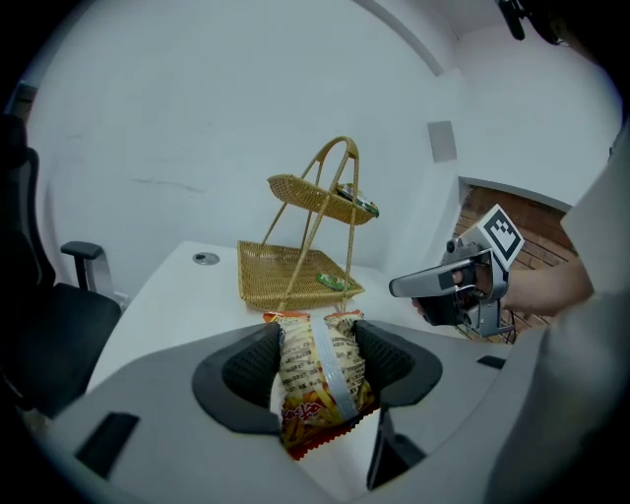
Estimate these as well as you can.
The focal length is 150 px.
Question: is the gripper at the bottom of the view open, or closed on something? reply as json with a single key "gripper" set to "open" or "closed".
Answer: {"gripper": "closed"}

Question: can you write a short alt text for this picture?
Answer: a gripper holds a snack packet in front of a two-tier wicker basket on a white table.

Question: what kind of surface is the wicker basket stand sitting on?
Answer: it's sitting on a plain white table next to a white wall.

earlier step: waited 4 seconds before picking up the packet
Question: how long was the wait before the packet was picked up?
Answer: the wait was 4 seconds.

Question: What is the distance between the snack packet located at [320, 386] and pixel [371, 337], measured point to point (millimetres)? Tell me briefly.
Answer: About 37 mm, straight-line.

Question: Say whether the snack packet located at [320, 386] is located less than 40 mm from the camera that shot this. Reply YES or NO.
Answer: NO

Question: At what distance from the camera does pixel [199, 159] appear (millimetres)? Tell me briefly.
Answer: About 338 mm.

